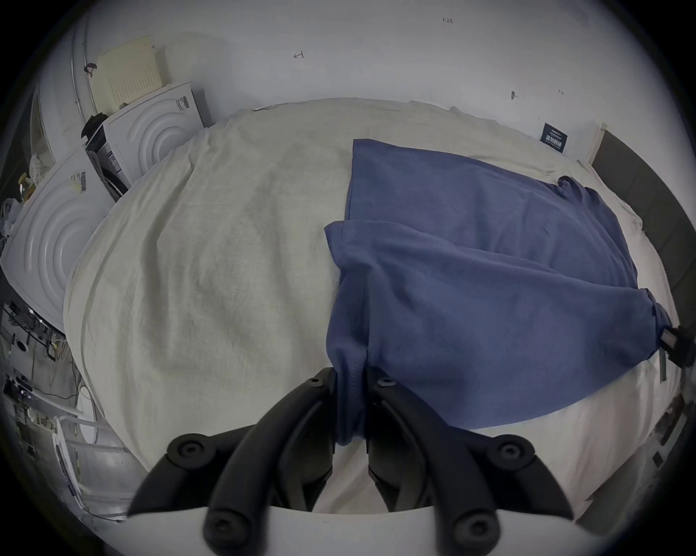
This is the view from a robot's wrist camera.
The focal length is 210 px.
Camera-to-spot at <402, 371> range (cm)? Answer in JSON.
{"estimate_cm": 13.4}
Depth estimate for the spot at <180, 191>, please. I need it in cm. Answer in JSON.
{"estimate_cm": 27.1}
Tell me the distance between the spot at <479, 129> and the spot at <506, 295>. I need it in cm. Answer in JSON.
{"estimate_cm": 56.8}
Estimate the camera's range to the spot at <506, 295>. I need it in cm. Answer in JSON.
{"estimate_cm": 15.9}
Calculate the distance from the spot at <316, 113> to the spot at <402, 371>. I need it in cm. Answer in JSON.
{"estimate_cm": 66.1}
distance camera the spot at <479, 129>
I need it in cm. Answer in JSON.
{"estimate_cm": 41.6}
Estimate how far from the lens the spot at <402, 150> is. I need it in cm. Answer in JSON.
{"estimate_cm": 30.3}
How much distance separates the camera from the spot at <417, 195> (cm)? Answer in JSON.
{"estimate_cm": 24.0}
